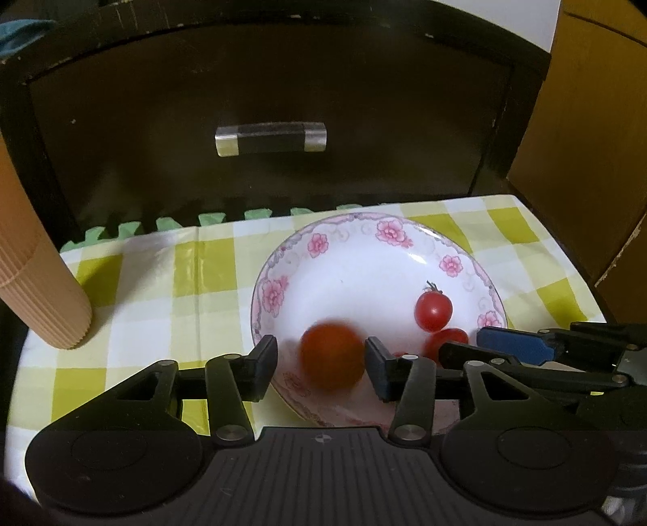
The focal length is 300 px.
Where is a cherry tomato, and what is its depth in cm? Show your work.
Pixel: (434, 309)
Edges: (420, 327), (444, 295)
Apparent span = √((444 − 420)² + (327 − 295)²) = 40 px
Physical span ≈ 2.8 cm
Depth = focal length × physical span / apparent span = 300 × 2.8 / 40 = 21.0 cm
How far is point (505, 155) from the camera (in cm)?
27.2
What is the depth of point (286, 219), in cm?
27.7
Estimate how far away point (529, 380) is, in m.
0.093
